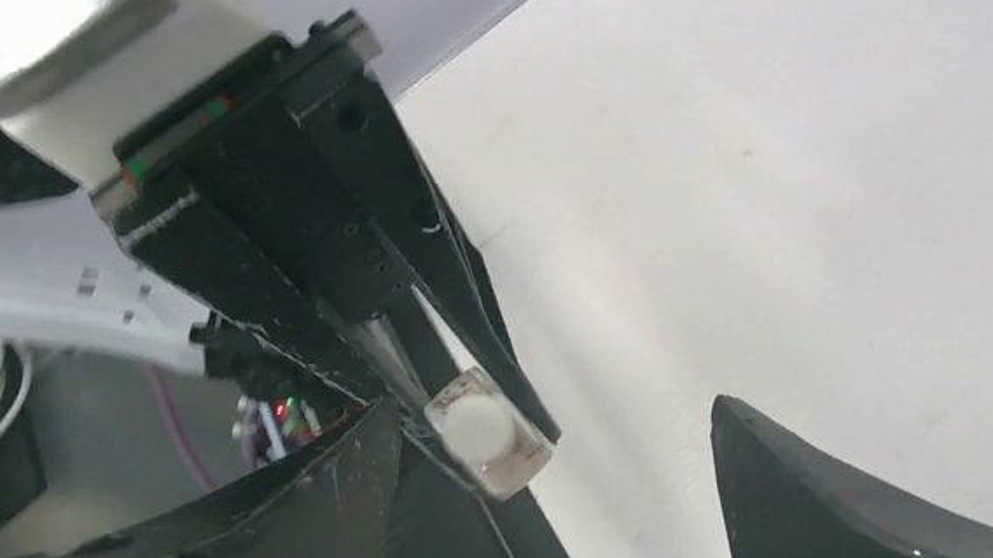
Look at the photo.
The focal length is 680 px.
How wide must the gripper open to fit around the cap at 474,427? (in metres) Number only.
0.020
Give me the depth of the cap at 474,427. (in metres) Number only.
0.186
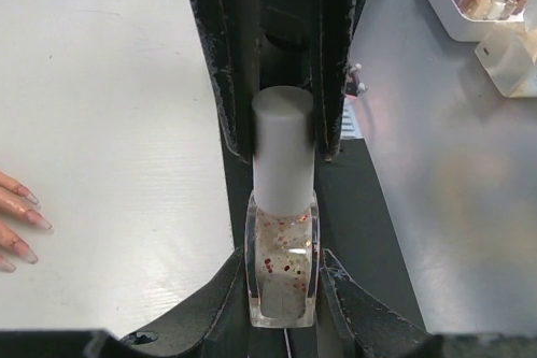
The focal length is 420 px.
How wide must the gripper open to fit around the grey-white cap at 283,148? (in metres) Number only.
0.015
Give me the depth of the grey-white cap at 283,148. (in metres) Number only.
0.103
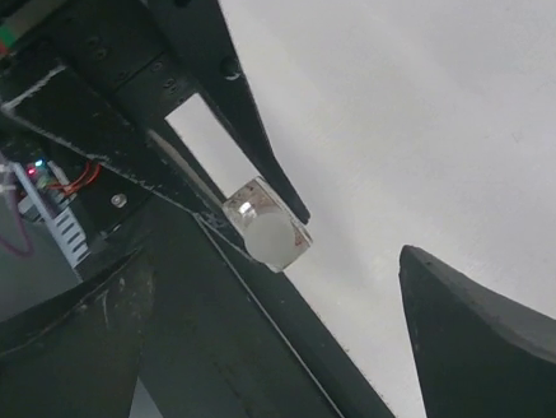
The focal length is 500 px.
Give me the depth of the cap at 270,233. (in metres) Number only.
0.191
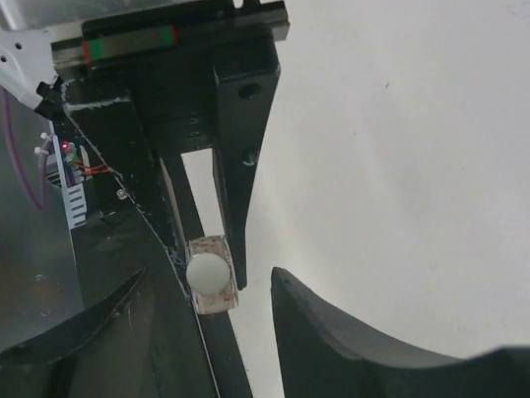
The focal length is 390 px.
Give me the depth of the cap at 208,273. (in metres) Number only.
0.172
